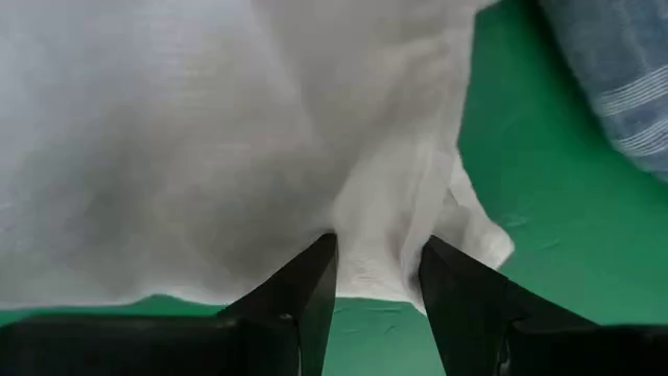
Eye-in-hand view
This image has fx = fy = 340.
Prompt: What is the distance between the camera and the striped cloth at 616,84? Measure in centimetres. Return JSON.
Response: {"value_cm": 10}

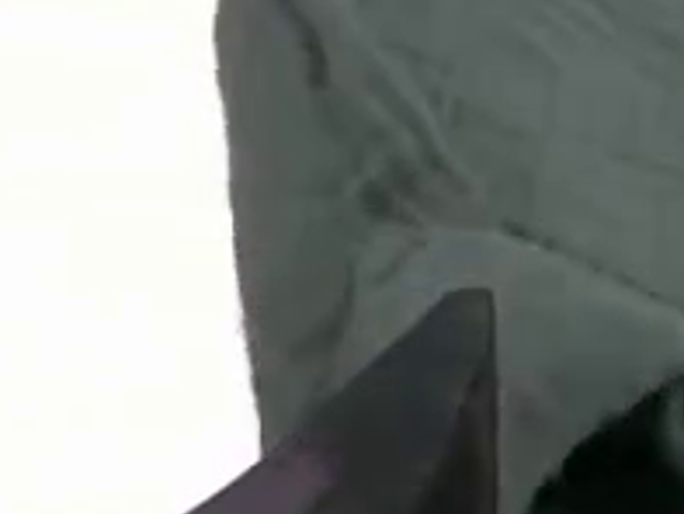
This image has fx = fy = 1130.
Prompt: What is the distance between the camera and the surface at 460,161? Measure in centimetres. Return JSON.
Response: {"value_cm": 17}

